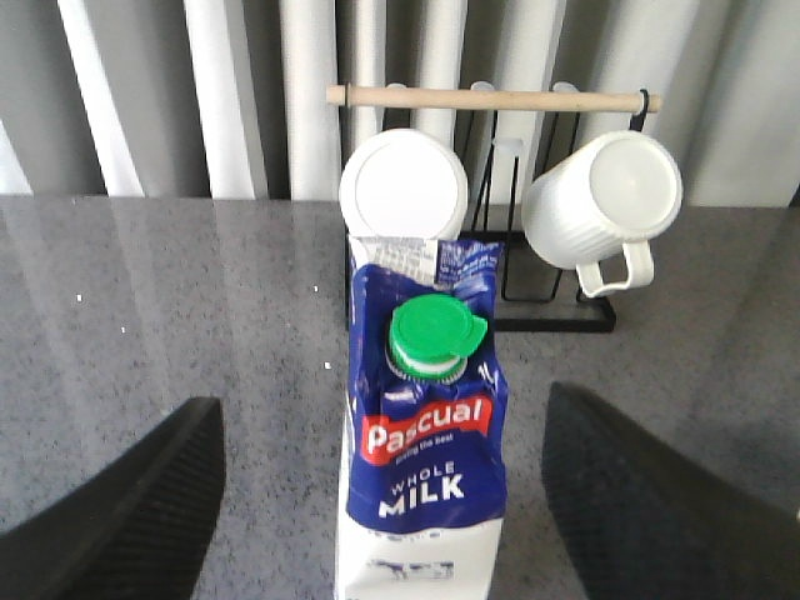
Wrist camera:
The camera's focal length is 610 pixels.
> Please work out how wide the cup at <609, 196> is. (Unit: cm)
For the cup at <609, 196>, the width is 11.2cm.
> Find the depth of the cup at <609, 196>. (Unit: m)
Along the camera's viewing axis, the cup at <609, 196> is 0.408m out.
